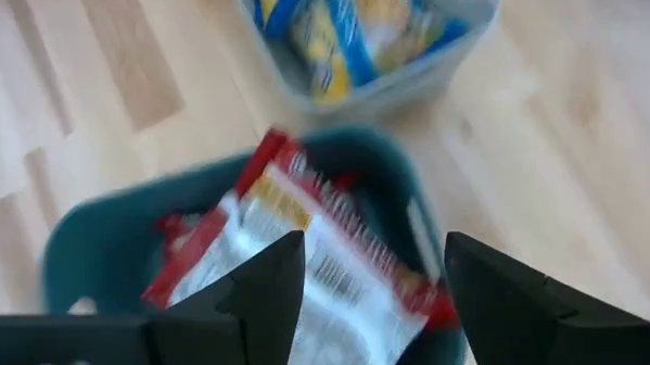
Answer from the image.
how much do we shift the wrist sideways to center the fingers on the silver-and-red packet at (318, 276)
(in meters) 0.022 meters left.
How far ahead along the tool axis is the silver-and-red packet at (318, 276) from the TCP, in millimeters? 52 millimeters.
